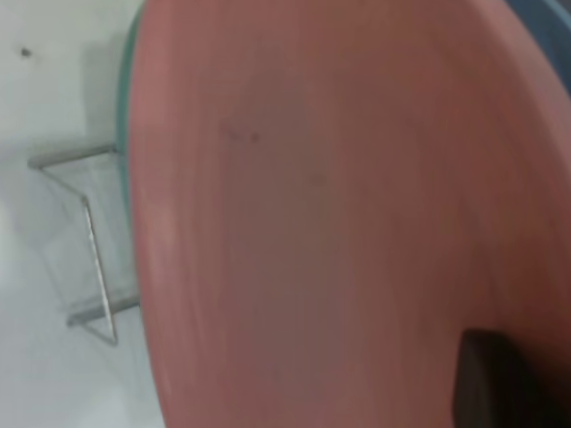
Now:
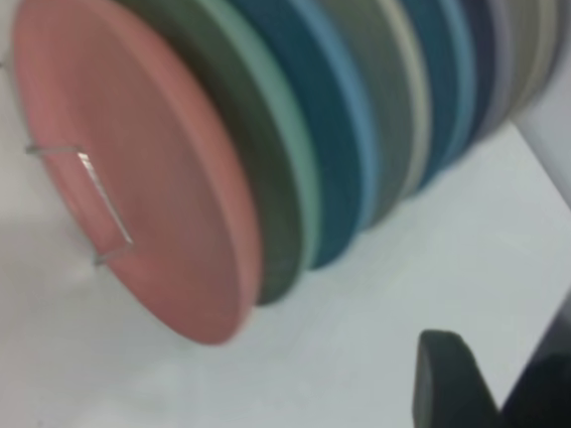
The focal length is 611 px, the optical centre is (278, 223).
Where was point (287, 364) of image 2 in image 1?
out of view
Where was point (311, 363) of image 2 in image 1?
out of view
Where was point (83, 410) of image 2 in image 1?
out of view
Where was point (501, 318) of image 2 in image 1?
out of view
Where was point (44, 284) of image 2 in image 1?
out of view
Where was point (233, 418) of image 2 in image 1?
out of view
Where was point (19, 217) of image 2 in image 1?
out of view
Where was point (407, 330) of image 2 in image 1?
out of view
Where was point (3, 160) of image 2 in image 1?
out of view
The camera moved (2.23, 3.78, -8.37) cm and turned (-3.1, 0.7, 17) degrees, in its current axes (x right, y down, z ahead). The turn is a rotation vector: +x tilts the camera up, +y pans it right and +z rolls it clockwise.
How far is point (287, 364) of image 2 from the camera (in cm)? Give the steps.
Same point in image 1: out of view, so can't triangulate
Estimated depth ≈ 48.8 cm
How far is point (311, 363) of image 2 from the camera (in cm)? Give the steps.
Same point in image 1: out of view, so can't triangulate
Estimated depth ≈ 49.9 cm
